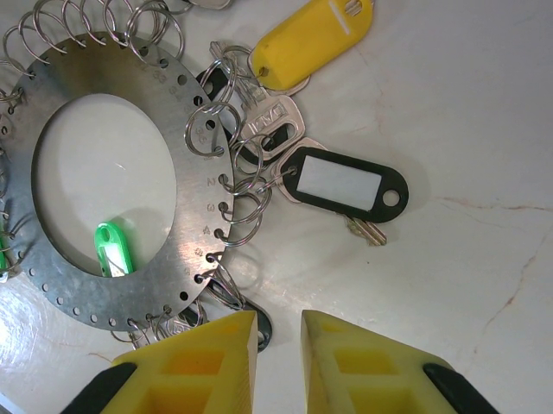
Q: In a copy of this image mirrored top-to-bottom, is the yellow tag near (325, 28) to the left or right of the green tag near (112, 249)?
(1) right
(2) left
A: 1
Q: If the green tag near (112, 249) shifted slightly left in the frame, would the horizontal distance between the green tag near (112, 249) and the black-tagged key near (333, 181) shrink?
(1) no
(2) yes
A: 1
